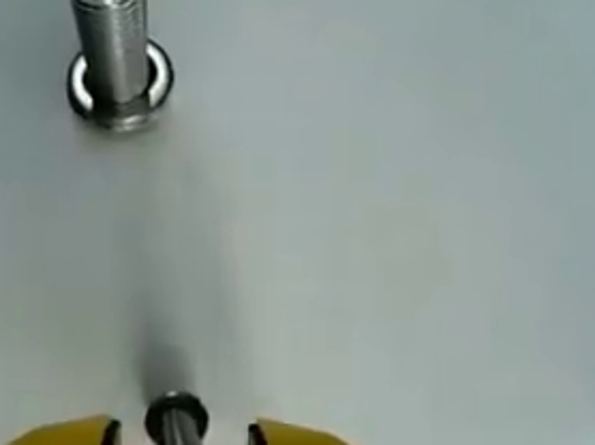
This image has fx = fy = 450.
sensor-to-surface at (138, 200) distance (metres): 0.142
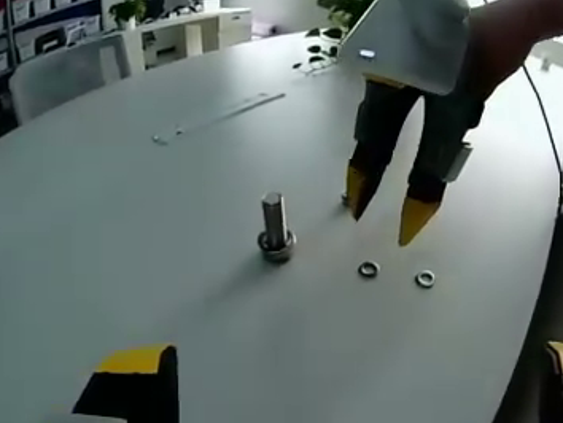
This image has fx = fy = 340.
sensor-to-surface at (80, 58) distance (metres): 0.862
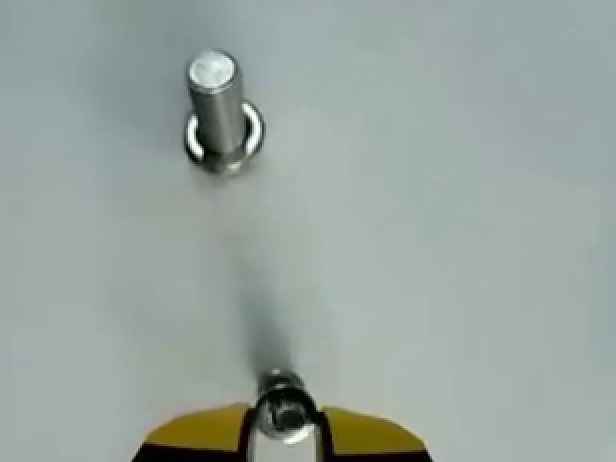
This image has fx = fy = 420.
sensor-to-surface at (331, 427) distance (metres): 0.094
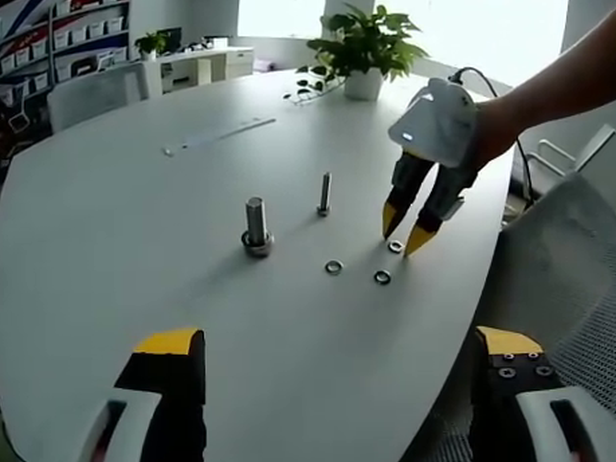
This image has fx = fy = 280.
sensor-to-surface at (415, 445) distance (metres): 0.162
